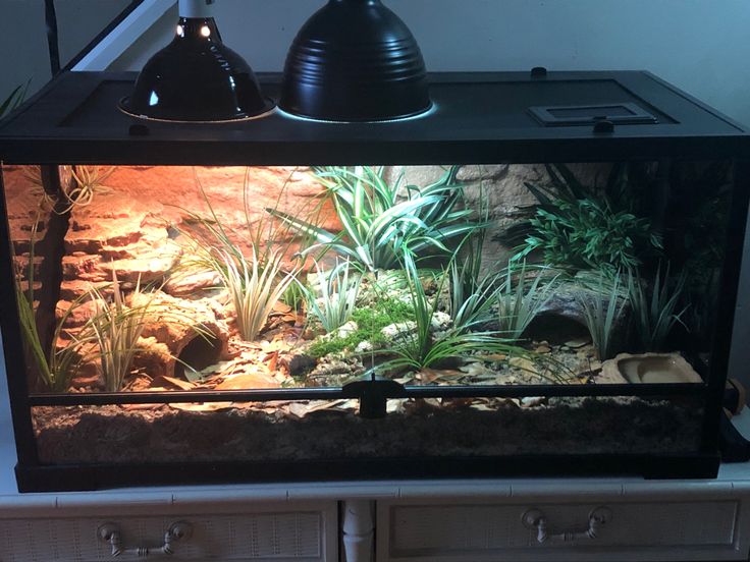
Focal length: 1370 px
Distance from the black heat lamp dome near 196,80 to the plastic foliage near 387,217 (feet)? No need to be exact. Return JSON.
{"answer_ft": 1}
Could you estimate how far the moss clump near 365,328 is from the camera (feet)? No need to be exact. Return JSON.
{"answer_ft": 6}
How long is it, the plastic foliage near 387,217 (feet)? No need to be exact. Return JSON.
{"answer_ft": 1}
